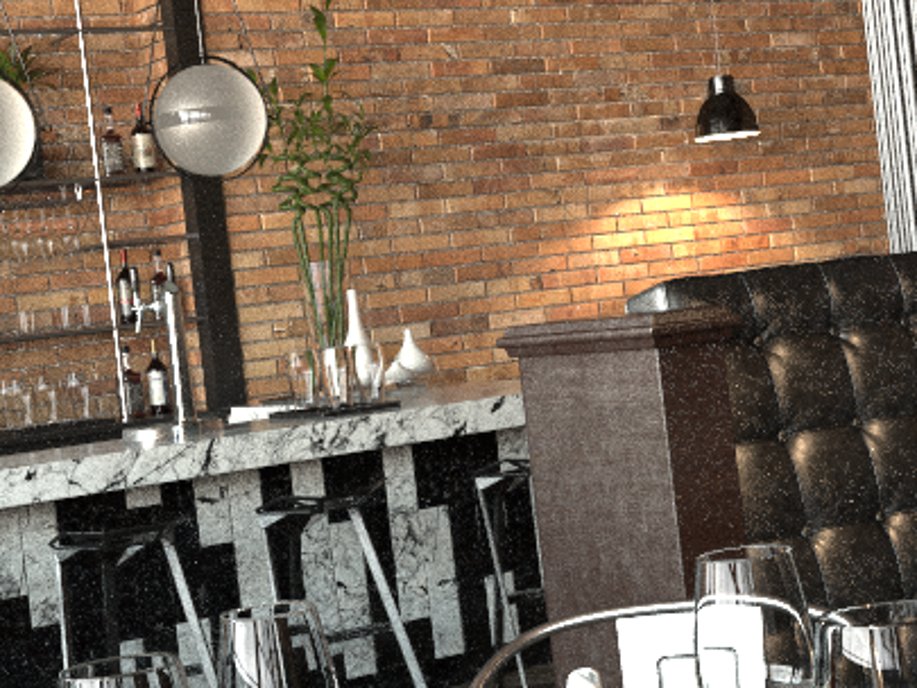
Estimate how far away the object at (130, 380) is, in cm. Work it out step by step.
Edges: (125, 347), (133, 420)
Physical size: about 29.0 cm
Size in pixels = sqrt((133 - 125)^2 + (420 - 347)^2) = 73 px
Focal length: about 2010 px
Distance from the camera = focal length * physical size / size in pixels = 2010 * 29.0 / 73 = 798.5 cm
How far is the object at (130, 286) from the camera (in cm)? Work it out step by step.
Edges: (124, 251), (133, 329)
Physical size: about 30.7 cm
Size in pixels = sqrt((133 - 124)^2 + (329 - 251)^2) = 79 px
Distance from the camera = focal length * physical size / size in pixels = 2010 * 30.7 / 79 = 781.1 cm
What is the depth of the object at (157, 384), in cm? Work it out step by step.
Edges: (153, 350), (161, 418)
Physical size: about 27.0 cm
Size in pixels = sqrt((161 - 153)^2 + (418 - 350)^2) = 68 px
Distance from the camera = focal length * physical size / size in pixels = 2010 * 27.0 / 68 = 798.1 cm
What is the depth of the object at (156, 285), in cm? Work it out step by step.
Edges: (159, 251), (159, 318)
Physical size: about 26.5 cm
Size in pixels = 318 - 251 = 67 px
Distance from the camera = focal length * physical size / size in pixels = 2010 * 26.5 / 67 = 795.0 cm
